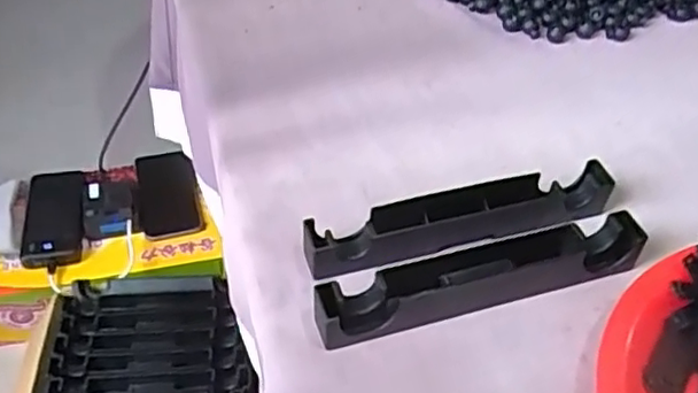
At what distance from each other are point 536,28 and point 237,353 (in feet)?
1.48

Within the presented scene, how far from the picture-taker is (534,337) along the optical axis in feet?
1.33

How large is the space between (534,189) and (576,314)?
0.297 ft

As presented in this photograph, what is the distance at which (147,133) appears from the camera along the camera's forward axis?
1151mm

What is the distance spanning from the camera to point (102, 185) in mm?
1046

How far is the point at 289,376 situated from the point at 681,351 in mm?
212

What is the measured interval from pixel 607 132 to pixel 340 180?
207mm

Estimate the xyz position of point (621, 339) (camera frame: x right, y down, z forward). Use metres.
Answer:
(0.148, 0.078, 0.388)

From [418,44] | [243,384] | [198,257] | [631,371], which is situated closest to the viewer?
[631,371]

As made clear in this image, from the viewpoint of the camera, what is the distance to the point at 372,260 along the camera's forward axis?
16.90 inches

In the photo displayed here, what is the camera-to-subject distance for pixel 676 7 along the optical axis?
2.180 ft

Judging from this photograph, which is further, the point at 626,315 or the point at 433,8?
the point at 433,8

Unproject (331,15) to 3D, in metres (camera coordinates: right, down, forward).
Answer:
(-0.016, -0.167, 0.661)

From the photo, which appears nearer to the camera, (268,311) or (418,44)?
(268,311)

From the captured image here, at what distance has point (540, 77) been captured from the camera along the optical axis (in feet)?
1.92

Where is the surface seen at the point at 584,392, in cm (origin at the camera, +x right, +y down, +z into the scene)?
(12.5, 10.4, 37.9)

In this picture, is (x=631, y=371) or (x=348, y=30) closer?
(x=631, y=371)

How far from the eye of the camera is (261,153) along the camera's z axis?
1.677 ft

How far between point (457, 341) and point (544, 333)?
52mm

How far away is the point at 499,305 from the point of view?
1.373 feet

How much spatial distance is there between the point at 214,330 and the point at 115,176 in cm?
39.9

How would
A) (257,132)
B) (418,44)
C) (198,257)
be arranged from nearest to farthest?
(257,132), (418,44), (198,257)

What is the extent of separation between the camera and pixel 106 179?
1.06 m
